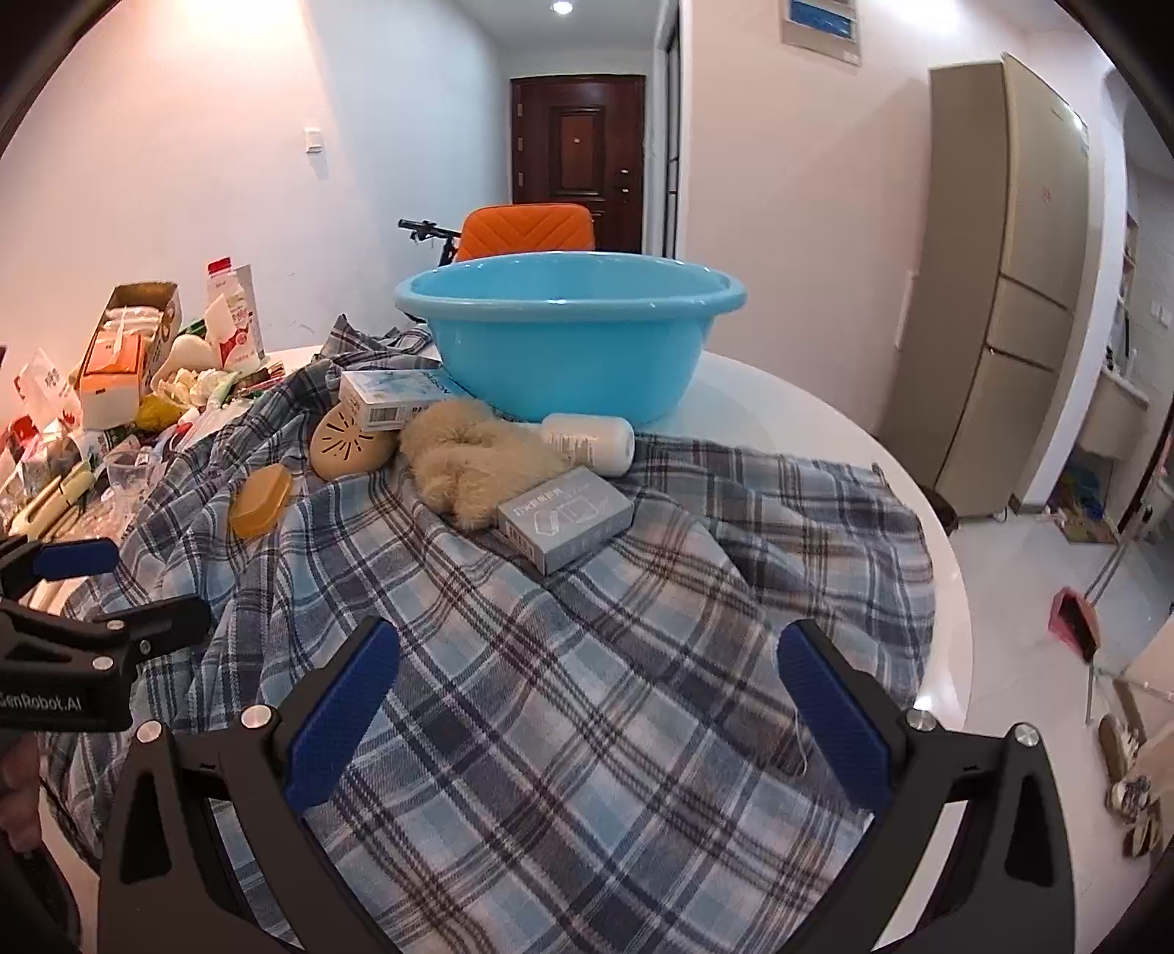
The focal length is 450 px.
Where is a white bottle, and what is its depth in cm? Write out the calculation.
Position in the image: (591, 439)
Edges: (547, 443), (635, 448)
Size in pixels = sqrt((635 - 547)**2 + (448 - 443)**2) = 88 px
Actual size ~ 5.7 cm
Depth = focal length * actual size / size in pixels = 450 * 5.7 / 88 = 29.1 cm
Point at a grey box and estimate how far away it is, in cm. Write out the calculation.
Position in the image: (565, 517)
Edges: (515, 548), (614, 488)
Size in pixels = sqrt((614 - 515)**2 + (548 - 488)**2) = 116 px
Actual size ~ 6.8 cm
Depth = focal length * actual size / size in pixels = 450 * 6.8 / 116 = 26.4 cm
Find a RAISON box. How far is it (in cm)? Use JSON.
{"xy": [396, 396], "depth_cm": 28.4}
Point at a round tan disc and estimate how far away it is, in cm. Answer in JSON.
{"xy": [348, 444], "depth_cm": 30.9}
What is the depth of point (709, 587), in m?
0.209
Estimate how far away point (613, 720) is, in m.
0.171
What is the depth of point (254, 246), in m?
0.902
